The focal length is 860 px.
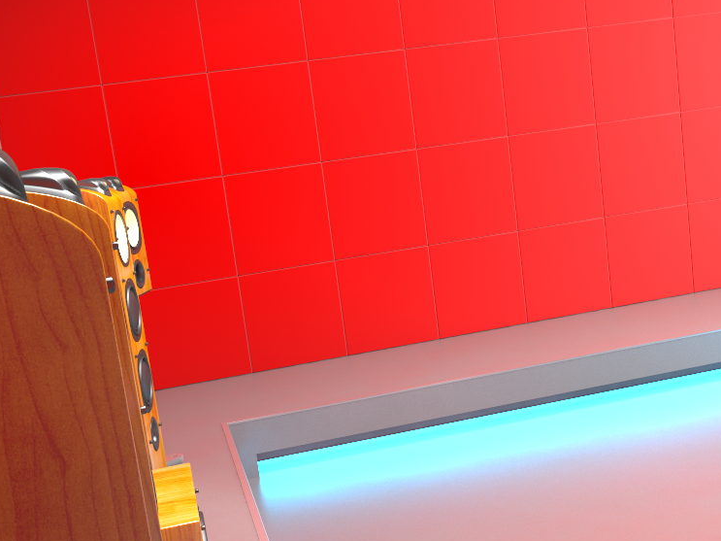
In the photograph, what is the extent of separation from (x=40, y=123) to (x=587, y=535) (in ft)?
9.67

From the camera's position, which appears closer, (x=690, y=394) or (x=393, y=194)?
(x=690, y=394)

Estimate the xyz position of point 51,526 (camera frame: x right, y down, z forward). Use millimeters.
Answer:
(-162, 135, 442)

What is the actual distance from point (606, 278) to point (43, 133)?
9.88 ft

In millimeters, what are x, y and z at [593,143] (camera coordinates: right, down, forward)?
(1236, -676, 4663)

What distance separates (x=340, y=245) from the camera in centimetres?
438

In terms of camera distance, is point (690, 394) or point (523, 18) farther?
point (523, 18)

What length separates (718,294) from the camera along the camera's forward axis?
478 cm

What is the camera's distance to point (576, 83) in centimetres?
461

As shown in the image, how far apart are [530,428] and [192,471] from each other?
1528mm

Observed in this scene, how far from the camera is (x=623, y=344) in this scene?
399 cm

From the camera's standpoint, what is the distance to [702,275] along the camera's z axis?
4.90m

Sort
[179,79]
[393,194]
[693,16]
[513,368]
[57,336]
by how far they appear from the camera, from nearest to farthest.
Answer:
[57,336] → [513,368] → [179,79] → [393,194] → [693,16]

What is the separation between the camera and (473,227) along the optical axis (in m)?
4.54

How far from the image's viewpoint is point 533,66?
454cm

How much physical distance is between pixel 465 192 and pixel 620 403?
4.31 feet

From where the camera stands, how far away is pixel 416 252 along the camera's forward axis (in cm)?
448

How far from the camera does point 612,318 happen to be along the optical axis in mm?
4543

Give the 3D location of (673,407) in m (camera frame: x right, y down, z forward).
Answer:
(1.36, 0.59, 3.81)

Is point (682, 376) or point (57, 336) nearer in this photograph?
point (57, 336)

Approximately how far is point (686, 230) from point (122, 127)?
307cm

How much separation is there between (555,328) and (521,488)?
4.83 feet

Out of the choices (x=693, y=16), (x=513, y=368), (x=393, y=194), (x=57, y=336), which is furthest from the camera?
(x=693, y=16)
